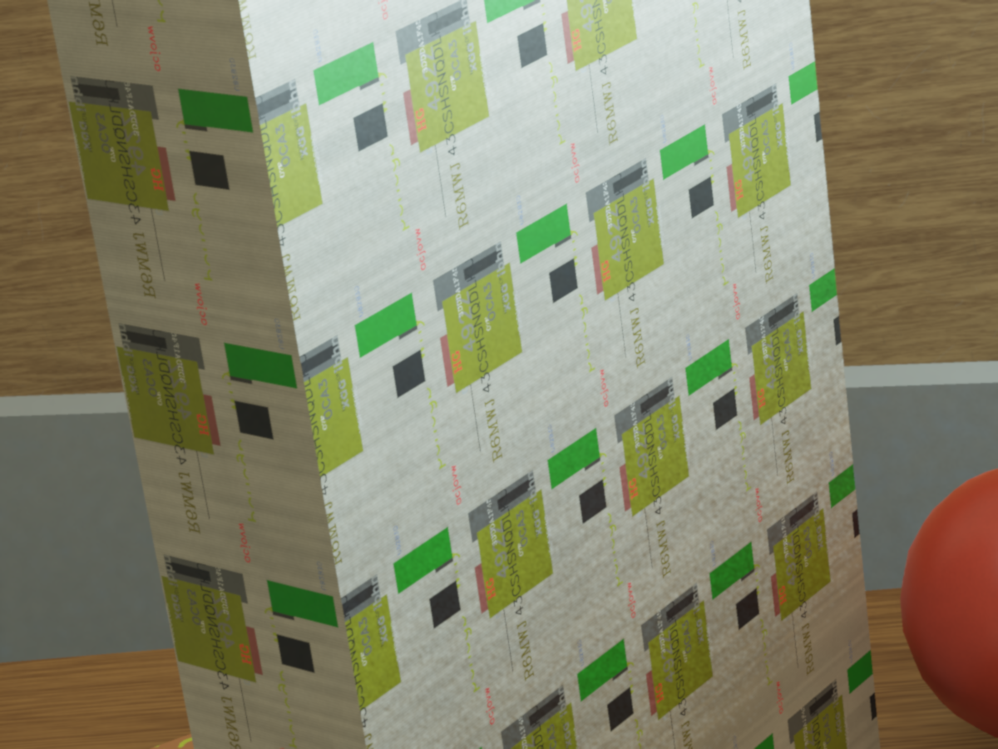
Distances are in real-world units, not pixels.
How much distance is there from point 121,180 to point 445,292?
2.85 inches

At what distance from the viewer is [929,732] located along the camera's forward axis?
2.692 feet

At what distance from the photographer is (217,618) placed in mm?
649

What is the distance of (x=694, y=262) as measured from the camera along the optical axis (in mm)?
706

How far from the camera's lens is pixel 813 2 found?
3.048 m

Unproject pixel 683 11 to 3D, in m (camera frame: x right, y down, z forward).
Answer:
(0.042, -0.083, 0.688)

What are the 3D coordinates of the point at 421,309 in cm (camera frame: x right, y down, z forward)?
(-1.6, -1.4, 62.9)

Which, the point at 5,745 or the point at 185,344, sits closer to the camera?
the point at 185,344

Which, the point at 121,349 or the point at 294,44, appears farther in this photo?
the point at 121,349

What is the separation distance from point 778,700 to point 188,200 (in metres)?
0.239

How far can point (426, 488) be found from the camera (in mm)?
639

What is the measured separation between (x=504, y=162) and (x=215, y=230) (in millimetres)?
73

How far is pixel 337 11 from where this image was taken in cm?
59.5

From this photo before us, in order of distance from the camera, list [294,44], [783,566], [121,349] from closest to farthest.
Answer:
[294,44] → [121,349] → [783,566]

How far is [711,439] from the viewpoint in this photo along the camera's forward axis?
2.370ft

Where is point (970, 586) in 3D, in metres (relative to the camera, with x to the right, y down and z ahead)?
(0.121, 0.054, 0.775)

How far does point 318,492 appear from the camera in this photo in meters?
0.613

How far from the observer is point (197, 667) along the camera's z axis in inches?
26.01

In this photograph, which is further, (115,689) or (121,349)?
(115,689)

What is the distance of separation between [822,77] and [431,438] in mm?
2485

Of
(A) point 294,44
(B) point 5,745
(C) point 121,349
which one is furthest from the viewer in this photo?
(B) point 5,745

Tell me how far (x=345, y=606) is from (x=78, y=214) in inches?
102.63

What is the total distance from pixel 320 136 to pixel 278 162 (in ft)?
0.043
